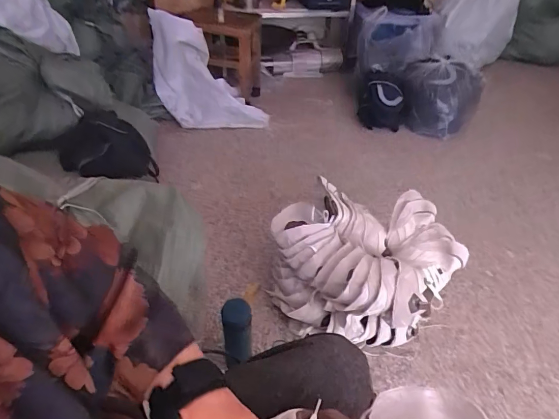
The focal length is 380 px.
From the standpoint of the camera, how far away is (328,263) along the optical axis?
884 mm

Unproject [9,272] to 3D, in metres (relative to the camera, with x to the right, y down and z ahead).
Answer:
(-0.154, 0.036, 0.217)

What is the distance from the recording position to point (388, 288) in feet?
2.62

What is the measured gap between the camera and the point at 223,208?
135.8cm

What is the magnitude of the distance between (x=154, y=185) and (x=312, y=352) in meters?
0.56

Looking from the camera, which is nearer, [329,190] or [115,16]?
[329,190]

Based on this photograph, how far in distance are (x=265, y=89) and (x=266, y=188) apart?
648 mm

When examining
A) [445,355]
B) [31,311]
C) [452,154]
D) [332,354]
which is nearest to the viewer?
[31,311]

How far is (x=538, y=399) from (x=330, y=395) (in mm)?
712

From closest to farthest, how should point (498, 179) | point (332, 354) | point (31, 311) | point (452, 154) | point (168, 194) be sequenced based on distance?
point (31, 311), point (332, 354), point (168, 194), point (498, 179), point (452, 154)

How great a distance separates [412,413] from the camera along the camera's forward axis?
1.677 ft

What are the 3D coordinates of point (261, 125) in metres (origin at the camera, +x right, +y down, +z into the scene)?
(-0.079, -0.360, 1.630)

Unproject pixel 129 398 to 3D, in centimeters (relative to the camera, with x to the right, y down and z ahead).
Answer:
(-13.2, 16.7, 33.4)

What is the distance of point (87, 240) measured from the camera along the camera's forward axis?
1.033 feet

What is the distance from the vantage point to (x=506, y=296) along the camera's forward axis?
3.451 feet

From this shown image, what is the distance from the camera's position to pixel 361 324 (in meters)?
0.89

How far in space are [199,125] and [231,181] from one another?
0.39m

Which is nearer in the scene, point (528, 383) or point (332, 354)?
point (332, 354)

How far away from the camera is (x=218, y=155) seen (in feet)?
5.11

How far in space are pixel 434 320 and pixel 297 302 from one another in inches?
14.89

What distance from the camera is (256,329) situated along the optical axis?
1007mm

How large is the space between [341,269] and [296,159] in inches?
28.87

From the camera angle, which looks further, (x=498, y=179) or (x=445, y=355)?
(x=498, y=179)
